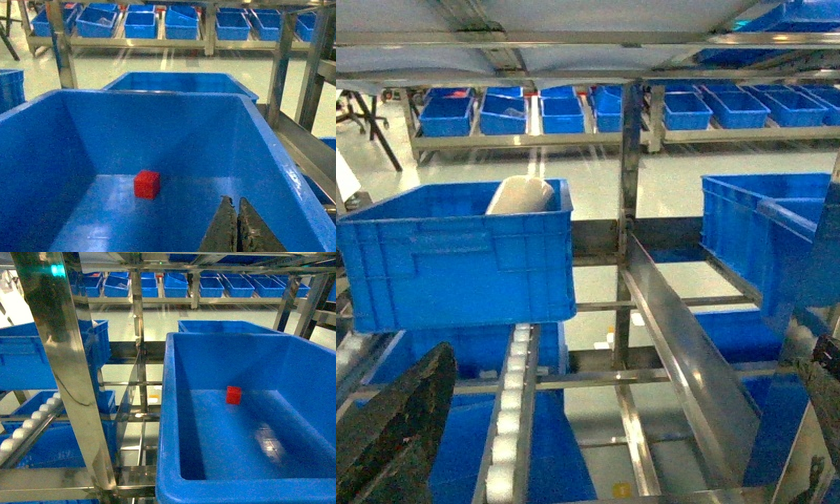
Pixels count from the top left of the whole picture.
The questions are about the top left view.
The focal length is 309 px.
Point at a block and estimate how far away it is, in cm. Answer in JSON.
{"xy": [146, 184], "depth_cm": 52.4}
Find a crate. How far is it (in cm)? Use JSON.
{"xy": [280, 168], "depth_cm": 27.6}
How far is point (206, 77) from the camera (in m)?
0.987
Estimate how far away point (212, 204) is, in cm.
52.8
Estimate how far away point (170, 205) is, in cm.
52.2
